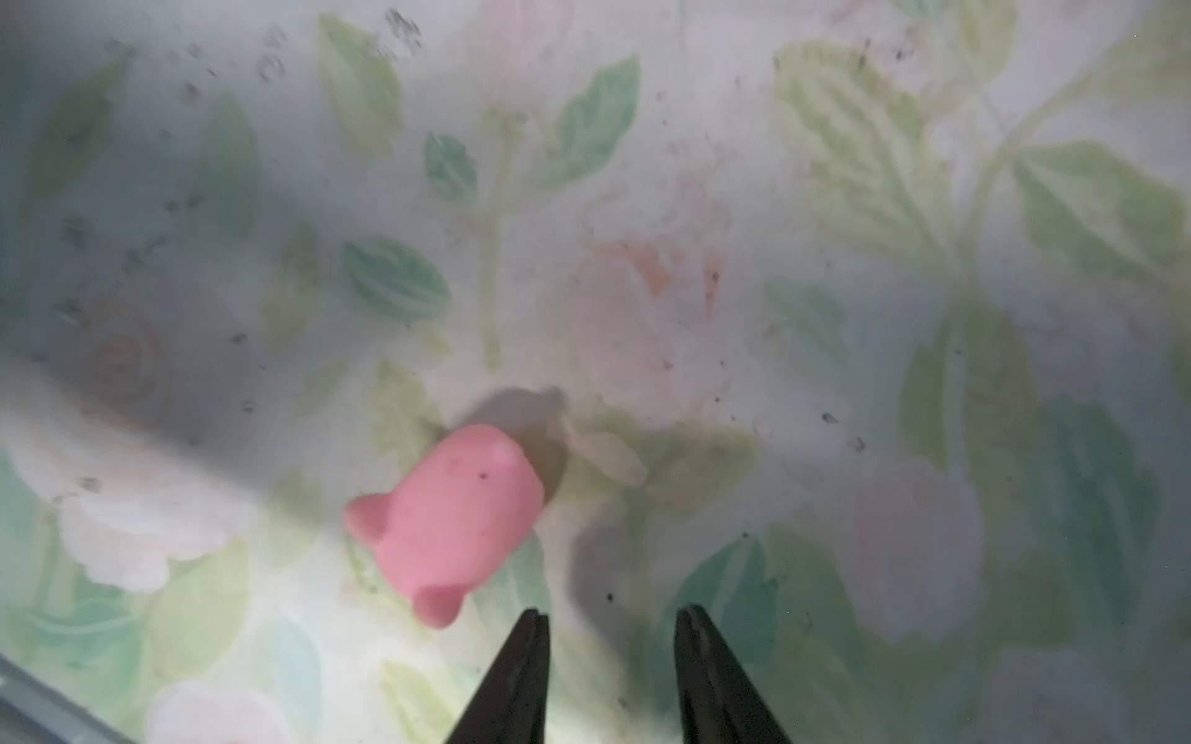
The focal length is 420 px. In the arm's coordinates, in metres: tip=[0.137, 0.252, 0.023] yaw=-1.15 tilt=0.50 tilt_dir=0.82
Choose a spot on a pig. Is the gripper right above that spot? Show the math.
Pig: pixel (457, 516)
Spot straight below the gripper: (614, 591)
Gap right in the image ~ -0.031 m
Gap up in the image ~ 0.023 m
Image right, in the arm's axes = (cos(yaw), sin(yaw)) = (cos(-1.15), sin(-1.15)) = (0.408, -0.913)
Image up, in the arm's axes = (-sin(yaw), cos(yaw)) = (0.913, 0.408)
Move = gap right * image right + gap up * image up = -0.031 * (0.408, -0.913) + 0.023 * (0.913, 0.408) = (0.008, 0.038) m
New position = tip + move = (0.137, 0.252) + (0.008, 0.038) = (0.145, 0.290) m
Distance to move = sqrt(0.008**2 + 0.038**2) = 0.039 m
Lined up (within 0.02 m)? 0.039 >= 0.02, so no
